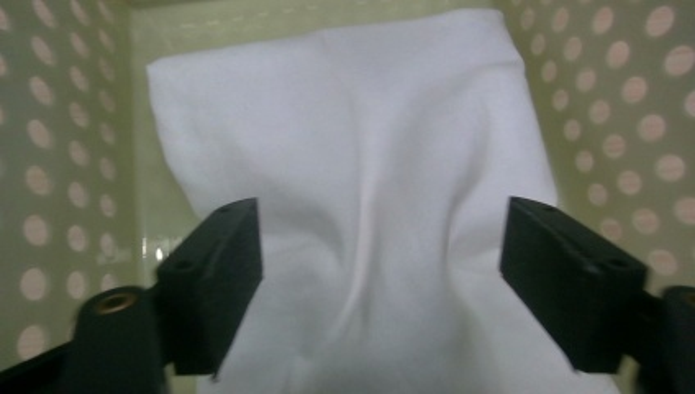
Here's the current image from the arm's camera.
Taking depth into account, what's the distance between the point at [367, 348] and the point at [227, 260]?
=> approximately 53 mm
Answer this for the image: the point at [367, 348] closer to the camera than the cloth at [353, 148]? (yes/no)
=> yes
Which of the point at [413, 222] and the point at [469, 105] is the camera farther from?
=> the point at [469, 105]
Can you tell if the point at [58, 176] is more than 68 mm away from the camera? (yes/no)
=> yes
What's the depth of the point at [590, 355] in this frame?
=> approximately 68 mm
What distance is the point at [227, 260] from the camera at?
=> approximately 75 mm
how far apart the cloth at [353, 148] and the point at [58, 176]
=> approximately 99 mm
